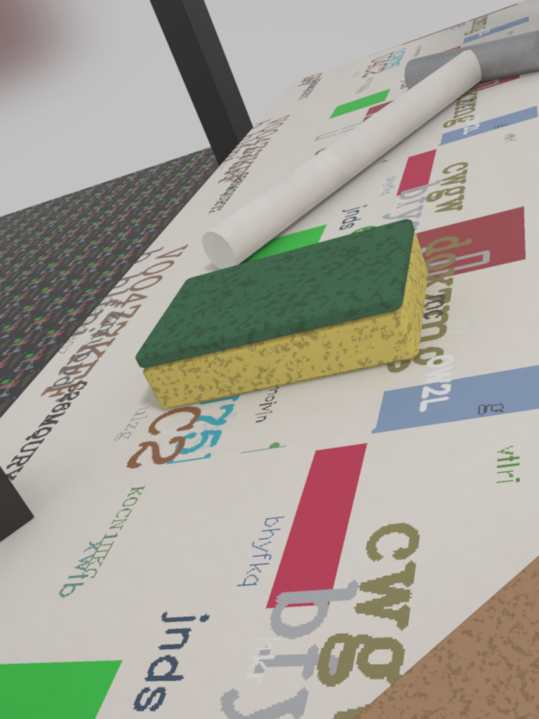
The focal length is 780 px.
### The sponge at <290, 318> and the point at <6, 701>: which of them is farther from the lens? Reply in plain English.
The sponge at <290, 318> sits farther back.

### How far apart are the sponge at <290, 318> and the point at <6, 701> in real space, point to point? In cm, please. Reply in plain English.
Roughly 15 cm.

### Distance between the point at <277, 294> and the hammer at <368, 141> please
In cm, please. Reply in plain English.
About 22 cm apart.

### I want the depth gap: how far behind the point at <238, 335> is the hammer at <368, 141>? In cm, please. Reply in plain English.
Approximately 20 cm.

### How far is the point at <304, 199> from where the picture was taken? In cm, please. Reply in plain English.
The depth is 46 cm.

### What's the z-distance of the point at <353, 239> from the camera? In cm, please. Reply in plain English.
About 33 cm.

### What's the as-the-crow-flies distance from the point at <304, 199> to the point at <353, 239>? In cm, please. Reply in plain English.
roughly 13 cm

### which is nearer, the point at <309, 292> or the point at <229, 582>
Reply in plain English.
The point at <229, 582> is closer to the camera.

